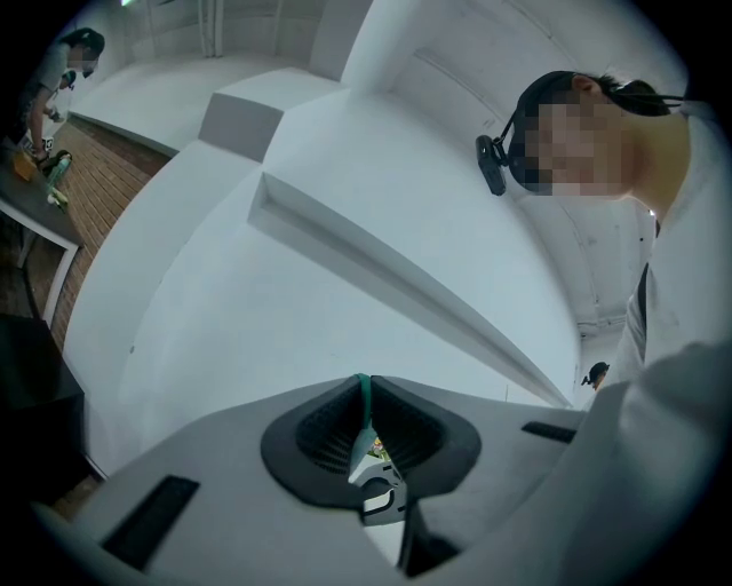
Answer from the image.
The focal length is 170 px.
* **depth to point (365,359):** 26.7 inches
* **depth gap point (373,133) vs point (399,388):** 26.9 inches
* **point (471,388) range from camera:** 34.2 inches
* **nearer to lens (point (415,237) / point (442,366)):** point (415,237)
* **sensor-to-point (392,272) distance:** 31.2 inches
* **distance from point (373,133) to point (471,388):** 63.4 inches
